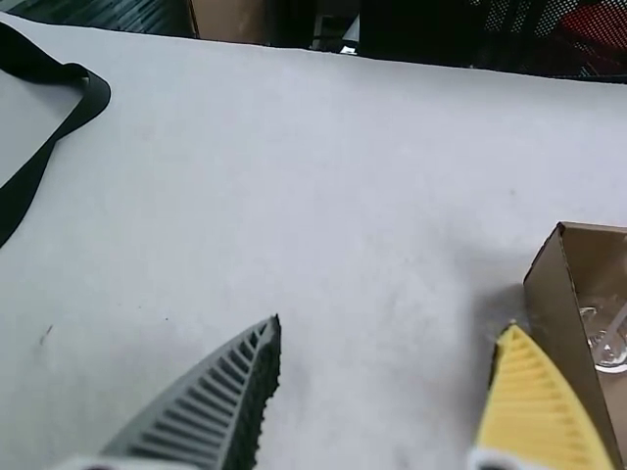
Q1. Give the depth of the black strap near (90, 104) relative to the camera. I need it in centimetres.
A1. 36.5

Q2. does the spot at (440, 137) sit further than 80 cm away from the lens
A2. no

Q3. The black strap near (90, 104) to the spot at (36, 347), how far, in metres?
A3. 0.218

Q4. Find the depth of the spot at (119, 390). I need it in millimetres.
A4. 216

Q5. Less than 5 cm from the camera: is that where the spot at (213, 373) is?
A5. no

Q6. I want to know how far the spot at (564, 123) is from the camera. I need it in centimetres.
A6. 37.1

